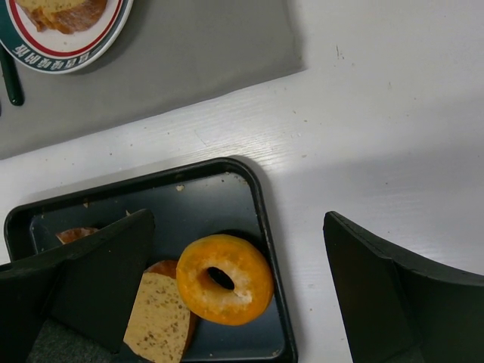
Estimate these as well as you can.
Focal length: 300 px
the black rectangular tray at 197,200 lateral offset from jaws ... left 50 mm
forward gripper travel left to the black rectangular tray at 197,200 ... 109 mm
